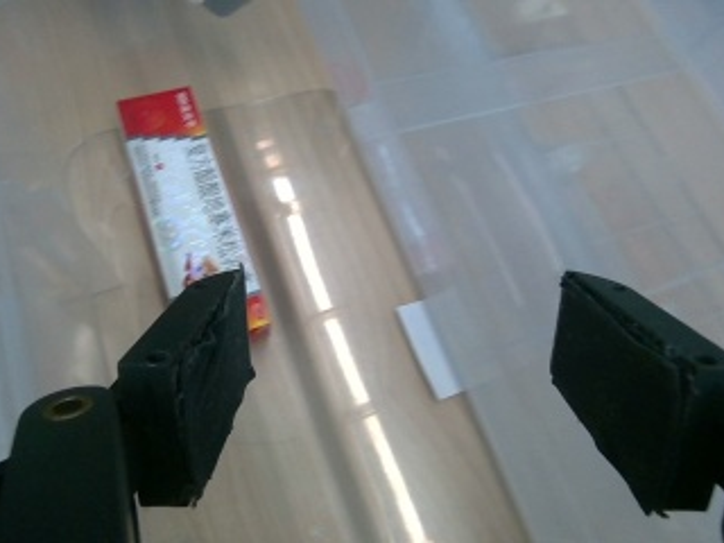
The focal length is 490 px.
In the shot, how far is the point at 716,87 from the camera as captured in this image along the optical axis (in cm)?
37.7

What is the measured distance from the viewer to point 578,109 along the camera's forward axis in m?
0.344

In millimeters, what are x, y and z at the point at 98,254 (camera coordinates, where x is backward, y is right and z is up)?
(-249, -134, 9)

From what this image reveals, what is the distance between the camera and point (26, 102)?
0.271 m

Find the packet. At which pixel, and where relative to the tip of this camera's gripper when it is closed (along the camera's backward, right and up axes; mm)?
(188, 204), offset (-125, -92, 39)

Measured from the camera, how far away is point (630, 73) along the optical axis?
0.366 metres

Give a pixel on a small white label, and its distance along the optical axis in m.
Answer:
(435, 349), 0.262 m

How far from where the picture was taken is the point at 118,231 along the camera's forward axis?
255 millimetres

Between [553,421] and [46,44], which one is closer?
[553,421]

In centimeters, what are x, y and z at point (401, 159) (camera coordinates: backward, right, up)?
(-30.3, 2.4, 6.9)

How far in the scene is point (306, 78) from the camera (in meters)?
0.313

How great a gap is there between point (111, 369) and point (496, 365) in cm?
19.3

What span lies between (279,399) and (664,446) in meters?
0.192

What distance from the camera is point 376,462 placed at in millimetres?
236

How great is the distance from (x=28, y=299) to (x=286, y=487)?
0.153 m

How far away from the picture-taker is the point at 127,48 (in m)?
0.296

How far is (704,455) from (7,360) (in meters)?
0.262

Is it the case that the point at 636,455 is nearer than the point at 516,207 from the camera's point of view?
Yes
